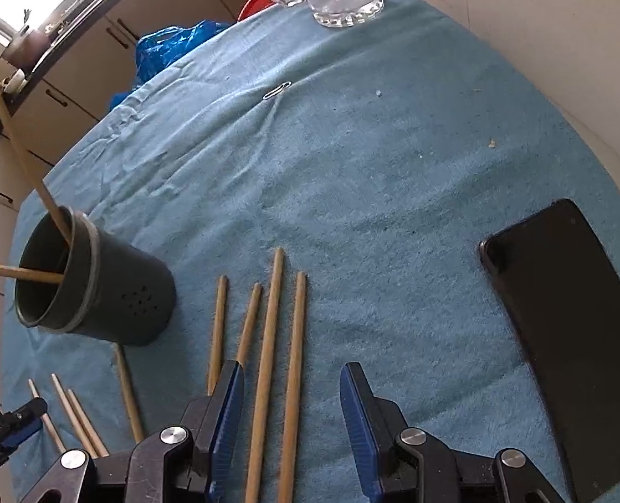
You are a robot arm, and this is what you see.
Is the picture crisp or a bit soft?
A bit soft and grainy.
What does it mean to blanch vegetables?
Boil them briefly, then cool them in ice water.
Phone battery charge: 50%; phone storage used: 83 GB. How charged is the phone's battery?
50%
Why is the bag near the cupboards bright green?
It's actually blue.
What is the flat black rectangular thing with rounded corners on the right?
A smartphone.
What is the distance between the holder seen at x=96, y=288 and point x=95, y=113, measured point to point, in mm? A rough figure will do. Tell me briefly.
The segment joining the holder seen at x=96, y=288 and point x=95, y=113 has a length of 1458 millimetres.
